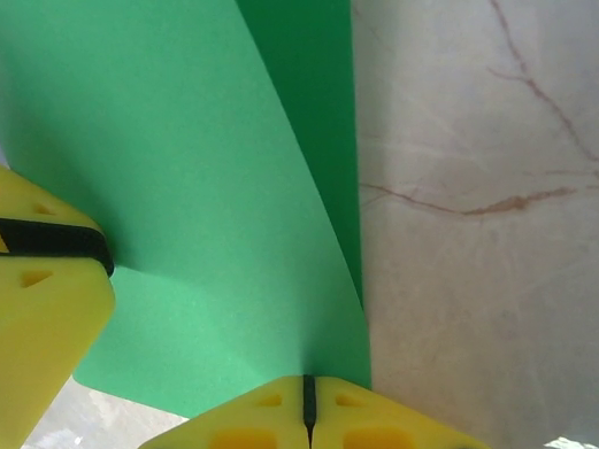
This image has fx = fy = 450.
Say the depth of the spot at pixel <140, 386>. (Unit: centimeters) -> 13.2 centimeters.
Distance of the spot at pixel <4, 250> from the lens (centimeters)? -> 9.8 centimeters.
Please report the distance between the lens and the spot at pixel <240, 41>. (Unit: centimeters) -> 6.8 centimeters.
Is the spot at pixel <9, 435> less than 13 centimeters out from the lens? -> Yes.
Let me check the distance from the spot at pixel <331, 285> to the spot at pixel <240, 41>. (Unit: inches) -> 1.6 inches.
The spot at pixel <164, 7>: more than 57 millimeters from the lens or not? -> Yes.
